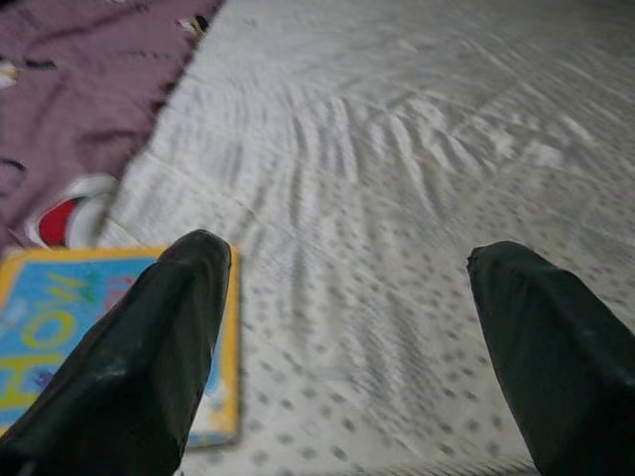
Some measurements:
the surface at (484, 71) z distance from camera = 728 millimetres
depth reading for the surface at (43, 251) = 339 millimetres
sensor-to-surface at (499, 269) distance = 89 millimetres
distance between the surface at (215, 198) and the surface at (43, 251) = 160 millimetres
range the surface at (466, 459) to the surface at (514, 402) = 194 millimetres
